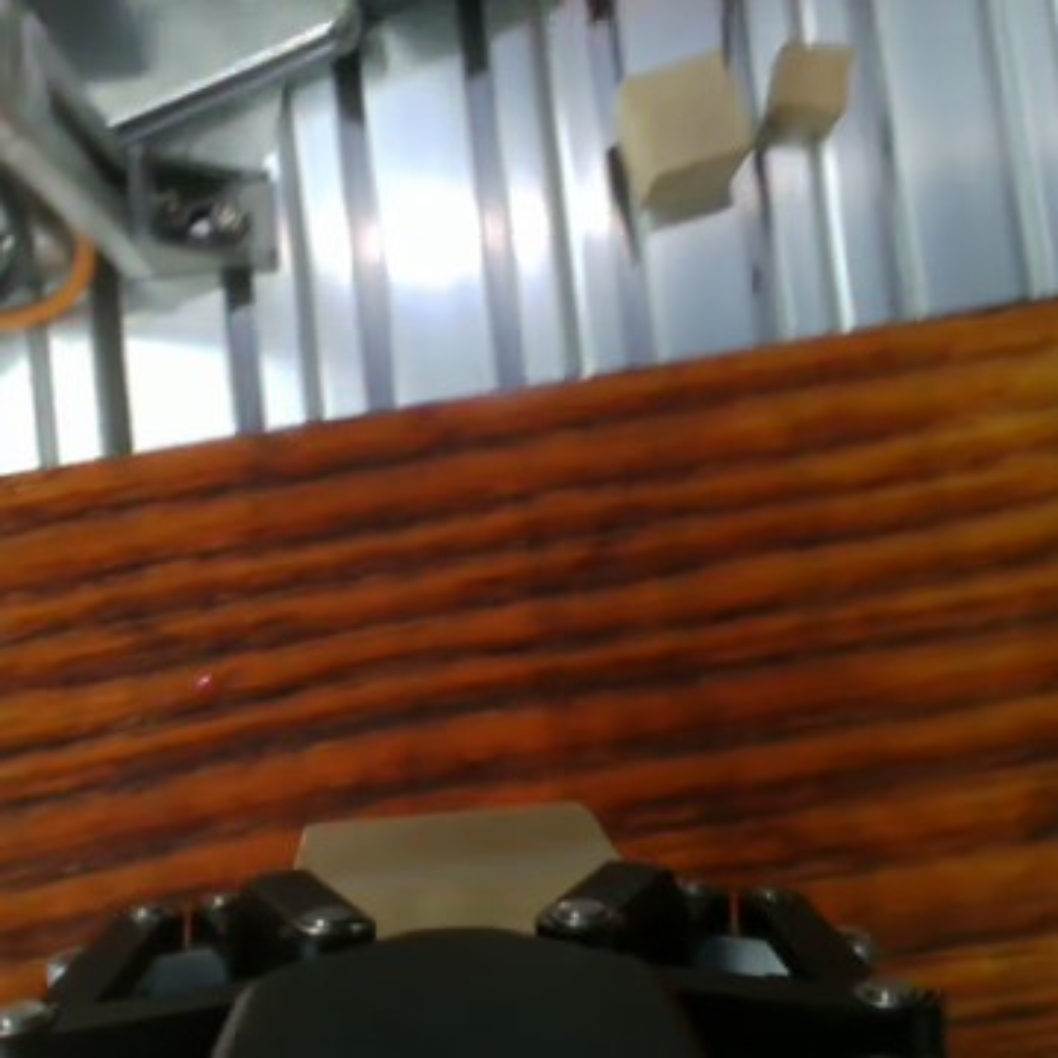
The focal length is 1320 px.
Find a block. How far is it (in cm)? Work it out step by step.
Pixel: (683, 121)
Edge pixels: (662, 69), (707, 209)
Apparent size = sqrt((707 - 662)**2 + (209 - 69)**2) = 147 px
True size ~ 4.3 cm
Depth = focal length * true size / apparent size = 1320 * 4.3 / 147 = 38.6 cm
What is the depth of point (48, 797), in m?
0.389
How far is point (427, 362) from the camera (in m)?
0.402
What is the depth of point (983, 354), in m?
0.402
